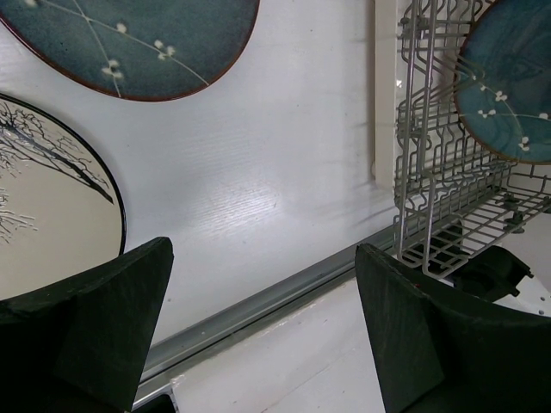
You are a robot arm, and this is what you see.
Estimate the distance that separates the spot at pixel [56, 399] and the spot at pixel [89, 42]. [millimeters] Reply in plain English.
Straight-line distance, the spot at pixel [56, 399] to the spot at pixel [89, 42]: 262 mm.
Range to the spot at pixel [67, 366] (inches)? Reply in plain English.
The range from the camera to the spot at pixel [67, 366] is 3.0 in.
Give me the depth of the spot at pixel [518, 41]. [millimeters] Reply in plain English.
The range from the camera to the spot at pixel [518, 41] is 396 mm.
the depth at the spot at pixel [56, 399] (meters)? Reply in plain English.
The range from the camera to the spot at pixel [56, 399] is 0.076 m.
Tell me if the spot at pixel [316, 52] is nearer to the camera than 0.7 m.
Yes
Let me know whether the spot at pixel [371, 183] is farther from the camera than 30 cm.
Yes
